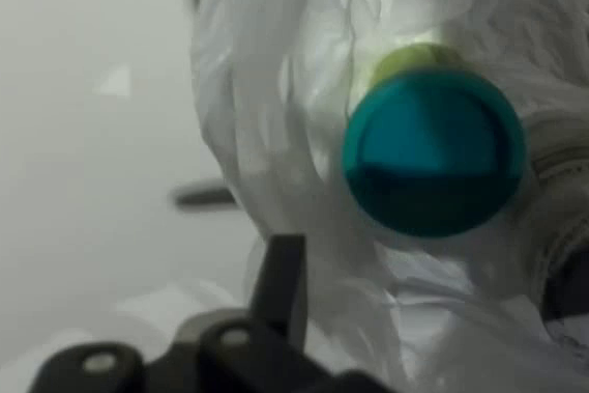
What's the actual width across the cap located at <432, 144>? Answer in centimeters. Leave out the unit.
5.0
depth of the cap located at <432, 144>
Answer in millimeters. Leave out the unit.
212
